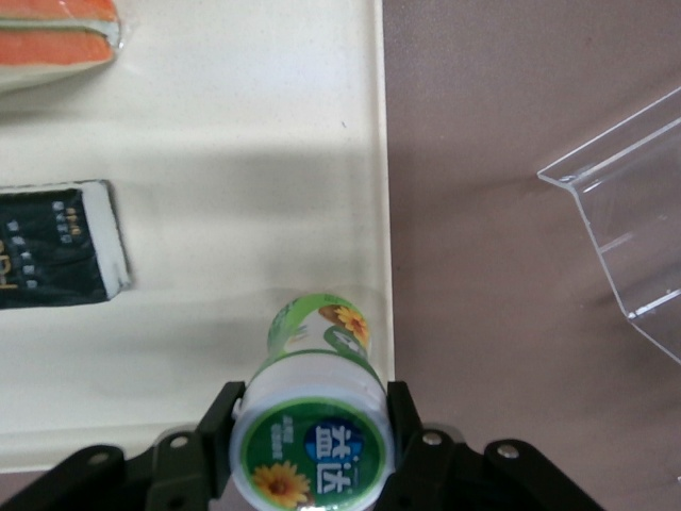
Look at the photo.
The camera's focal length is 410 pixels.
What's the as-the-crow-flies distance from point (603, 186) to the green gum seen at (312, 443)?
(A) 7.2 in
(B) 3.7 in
A
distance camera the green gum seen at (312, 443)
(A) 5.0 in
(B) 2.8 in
A
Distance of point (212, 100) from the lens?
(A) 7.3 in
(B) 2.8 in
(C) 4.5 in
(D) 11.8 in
A
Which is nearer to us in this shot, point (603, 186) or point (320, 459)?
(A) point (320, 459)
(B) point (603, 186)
A
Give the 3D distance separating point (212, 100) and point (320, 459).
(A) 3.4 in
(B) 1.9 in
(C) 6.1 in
C
